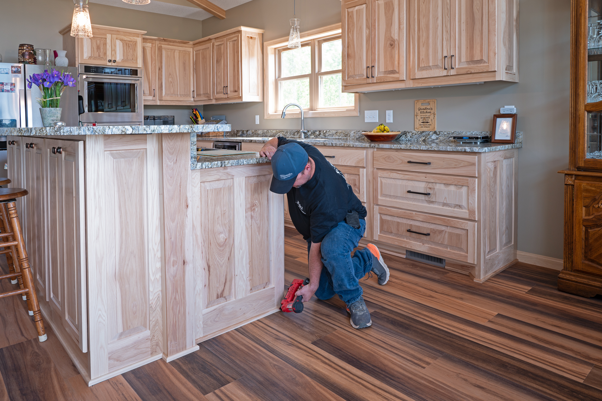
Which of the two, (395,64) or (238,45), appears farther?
(238,45)

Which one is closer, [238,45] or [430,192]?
[430,192]

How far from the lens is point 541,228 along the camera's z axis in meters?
3.13

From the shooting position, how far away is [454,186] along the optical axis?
2.94 m

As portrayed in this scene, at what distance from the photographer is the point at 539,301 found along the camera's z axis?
2525 millimetres

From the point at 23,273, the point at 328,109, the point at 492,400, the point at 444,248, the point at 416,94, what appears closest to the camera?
the point at 492,400

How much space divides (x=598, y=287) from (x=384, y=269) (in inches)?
48.0

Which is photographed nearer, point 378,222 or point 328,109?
point 378,222

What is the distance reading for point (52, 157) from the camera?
1943mm

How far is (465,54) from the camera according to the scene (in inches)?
120

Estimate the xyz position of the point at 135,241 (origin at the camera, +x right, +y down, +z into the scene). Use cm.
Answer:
(-69, 17, 179)

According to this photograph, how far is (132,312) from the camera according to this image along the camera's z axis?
5.95ft

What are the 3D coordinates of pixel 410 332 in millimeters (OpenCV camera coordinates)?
(541, 653, 2137)

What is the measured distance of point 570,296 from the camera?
2.59 meters

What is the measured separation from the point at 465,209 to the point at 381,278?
2.45 feet

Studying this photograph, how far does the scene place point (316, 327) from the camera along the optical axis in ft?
7.24

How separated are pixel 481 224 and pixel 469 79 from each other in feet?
3.45

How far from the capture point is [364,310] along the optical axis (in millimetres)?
2238

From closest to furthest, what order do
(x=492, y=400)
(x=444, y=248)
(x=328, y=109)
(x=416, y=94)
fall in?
(x=492, y=400)
(x=444, y=248)
(x=416, y=94)
(x=328, y=109)

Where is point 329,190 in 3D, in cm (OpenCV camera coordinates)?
(14, -5, 215)

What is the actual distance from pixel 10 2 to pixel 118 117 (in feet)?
5.39

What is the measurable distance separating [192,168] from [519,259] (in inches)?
103

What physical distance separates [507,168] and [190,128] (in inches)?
90.9
